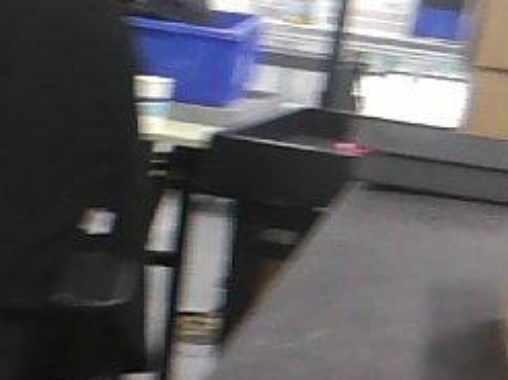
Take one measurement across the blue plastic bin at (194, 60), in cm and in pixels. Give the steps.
True size: about 14.9 cm
Endpoints: (194, 25), (194, 101)
Apparent size = 101 - 25 = 76 px
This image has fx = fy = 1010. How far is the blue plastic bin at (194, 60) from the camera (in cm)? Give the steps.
Distance from the camera = focal length * true size / apparent size = 1010 * 14.9 / 76 = 198.0 cm
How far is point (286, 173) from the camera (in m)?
1.784
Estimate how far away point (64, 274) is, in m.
1.145
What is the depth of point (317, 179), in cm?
177.3
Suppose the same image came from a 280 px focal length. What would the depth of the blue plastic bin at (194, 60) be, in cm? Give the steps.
Distance from the camera = focal length * true size / apparent size = 280 * 14.9 / 76 = 54.9 cm
